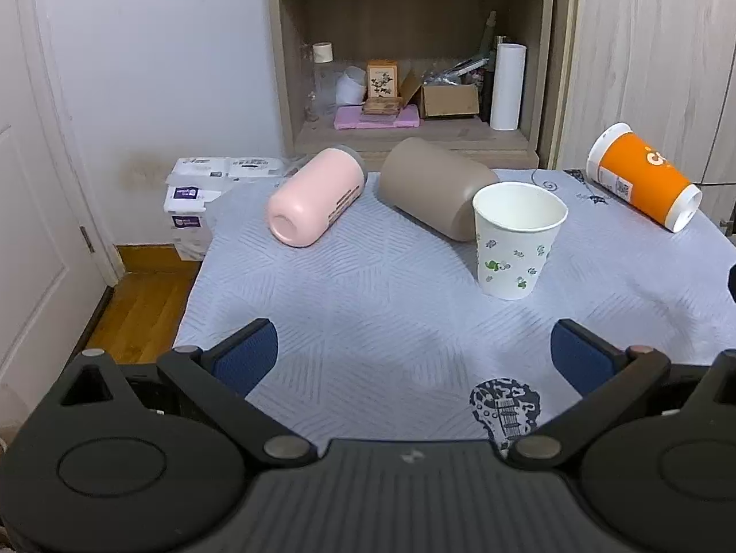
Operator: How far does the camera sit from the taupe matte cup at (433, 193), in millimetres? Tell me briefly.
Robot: In camera coordinates, the taupe matte cup at (433, 193) has a depth of 391 millimetres.
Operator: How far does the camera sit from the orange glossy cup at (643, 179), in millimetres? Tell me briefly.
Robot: In camera coordinates, the orange glossy cup at (643, 179) has a depth of 434 millimetres.
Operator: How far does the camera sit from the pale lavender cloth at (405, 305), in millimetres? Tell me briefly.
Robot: In camera coordinates, the pale lavender cloth at (405, 305) has a depth of 344 millimetres.
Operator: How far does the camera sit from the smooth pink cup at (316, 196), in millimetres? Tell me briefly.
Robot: In camera coordinates, the smooth pink cup at (316, 196) has a depth of 389 millimetres.
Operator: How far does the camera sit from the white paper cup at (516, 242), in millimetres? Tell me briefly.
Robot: In camera coordinates, the white paper cup at (516, 242) has a depth of 309 millimetres.
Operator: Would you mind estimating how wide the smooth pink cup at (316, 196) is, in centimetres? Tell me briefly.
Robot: The true width of the smooth pink cup at (316, 196) is 6.0 centimetres.
